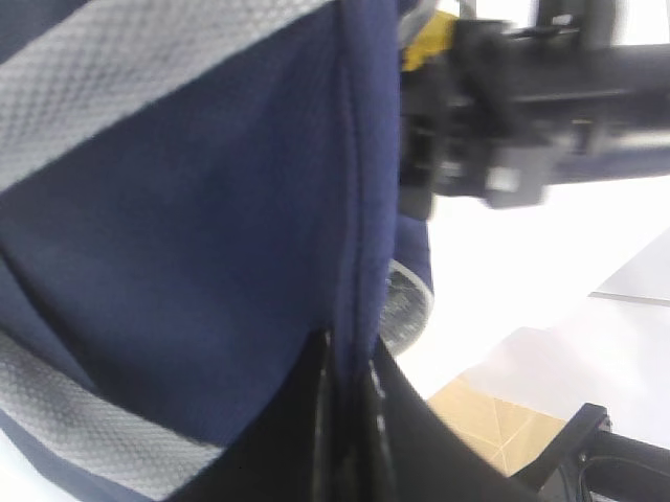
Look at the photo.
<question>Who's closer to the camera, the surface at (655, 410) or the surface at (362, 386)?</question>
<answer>the surface at (362, 386)</answer>
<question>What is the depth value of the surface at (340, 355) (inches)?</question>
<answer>4.1 inches</answer>
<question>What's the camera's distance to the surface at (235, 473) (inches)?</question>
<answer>2.6 inches</answer>
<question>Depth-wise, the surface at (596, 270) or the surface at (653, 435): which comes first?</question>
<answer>the surface at (596, 270)</answer>
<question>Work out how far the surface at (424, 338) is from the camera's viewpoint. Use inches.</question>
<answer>16.2 inches</answer>
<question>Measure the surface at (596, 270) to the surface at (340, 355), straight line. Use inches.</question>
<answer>22.2 inches</answer>
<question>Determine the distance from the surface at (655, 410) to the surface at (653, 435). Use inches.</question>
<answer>2.1 inches</answer>
